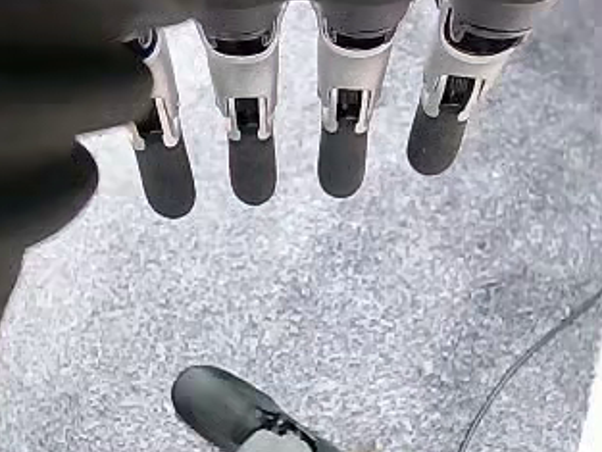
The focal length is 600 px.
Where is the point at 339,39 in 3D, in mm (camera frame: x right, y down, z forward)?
(9, -41, 143)

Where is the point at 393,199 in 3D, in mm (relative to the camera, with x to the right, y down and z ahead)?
(110, -29, 727)

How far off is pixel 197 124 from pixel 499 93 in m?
0.379

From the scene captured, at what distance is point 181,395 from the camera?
0.609 meters

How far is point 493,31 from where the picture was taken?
0.129 m

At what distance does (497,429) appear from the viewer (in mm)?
617

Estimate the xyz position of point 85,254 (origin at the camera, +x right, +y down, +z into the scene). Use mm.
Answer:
(-244, 34, 684)

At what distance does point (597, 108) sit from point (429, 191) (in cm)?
24.8

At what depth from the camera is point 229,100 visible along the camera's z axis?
0.493ft

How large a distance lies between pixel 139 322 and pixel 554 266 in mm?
474

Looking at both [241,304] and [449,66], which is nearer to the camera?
[449,66]

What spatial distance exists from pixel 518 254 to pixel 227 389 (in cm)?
36.6

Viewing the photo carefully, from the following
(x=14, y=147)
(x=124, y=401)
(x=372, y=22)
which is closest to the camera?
(x=14, y=147)

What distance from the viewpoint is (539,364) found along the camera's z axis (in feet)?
2.126

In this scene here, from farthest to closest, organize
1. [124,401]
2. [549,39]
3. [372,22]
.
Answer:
1. [549,39]
2. [124,401]
3. [372,22]

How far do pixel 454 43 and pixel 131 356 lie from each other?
574 mm

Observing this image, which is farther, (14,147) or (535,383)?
(535,383)

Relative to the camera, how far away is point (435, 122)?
16.8 centimetres

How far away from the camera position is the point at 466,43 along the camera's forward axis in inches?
5.36

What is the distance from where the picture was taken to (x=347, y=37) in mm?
141

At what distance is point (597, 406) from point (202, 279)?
0.449 metres

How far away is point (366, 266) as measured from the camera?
0.690 m

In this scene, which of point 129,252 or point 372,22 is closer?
point 372,22
